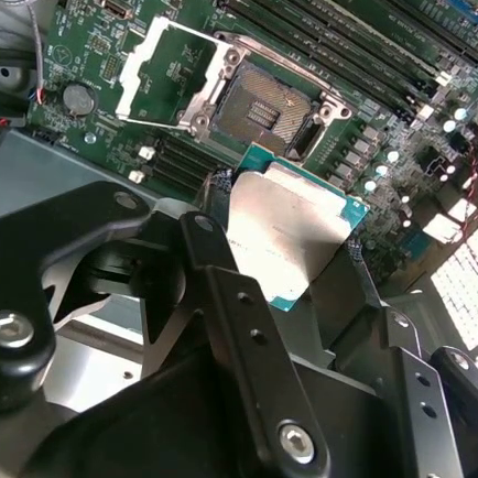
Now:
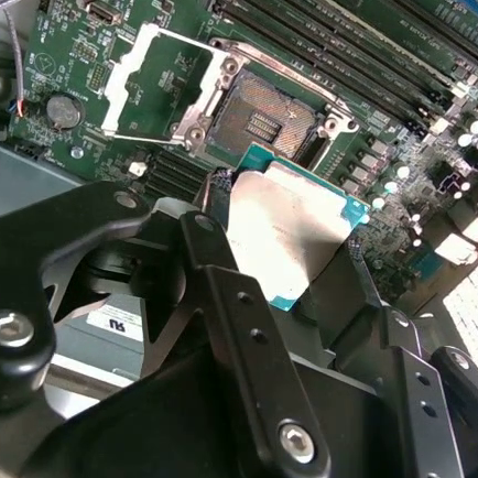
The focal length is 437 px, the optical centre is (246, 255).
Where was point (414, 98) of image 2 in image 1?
[402, 87]
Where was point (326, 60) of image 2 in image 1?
[321, 51]
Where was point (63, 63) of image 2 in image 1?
[79, 54]
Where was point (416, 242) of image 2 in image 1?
[406, 223]
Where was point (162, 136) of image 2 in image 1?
[169, 122]
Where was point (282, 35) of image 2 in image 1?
[280, 29]
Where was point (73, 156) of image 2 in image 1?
[86, 142]
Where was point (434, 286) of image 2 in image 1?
[423, 265]
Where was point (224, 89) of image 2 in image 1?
[226, 79]
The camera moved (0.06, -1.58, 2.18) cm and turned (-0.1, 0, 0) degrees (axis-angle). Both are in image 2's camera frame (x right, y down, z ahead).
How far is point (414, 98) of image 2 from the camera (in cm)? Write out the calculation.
In image 1: (402, 87)
Lens distortion: small
Corrected for the turn = (402, 87) rotated by (0.1, 0, 0) degrees = (402, 86)
Parallax in x = 402 - 414 = -12 px
Pixels from centre = 402 - 246 = 156 px
Depth = (focal length · move right - pixels from centre · move ahead) / parallax = (437 · 0.06 - 156 · 2.18) / (-12) = (26.22 - 340.08) / (-12) = -313.86 / (-12) = 26.2 cm
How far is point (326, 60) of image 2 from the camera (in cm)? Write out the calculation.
In image 1: (321, 51)
Lens distortion: small
Corrected for the turn = (321, 51) rotated by (0.1, 0, 0) degrees = (321, 50)
Parallax in y = 50 - 60 = -10 px
Pixels from centre = 50 - 255 = -205 px
Depth = (focal length · move down - pixels from centre · move ahead) / parallax = (437 · (-1.58) - (-205) · 2.18) / (-10) = (-690.46 - (-446.9)) / (-10) = -243.56 / (-10) = 24.4 cm
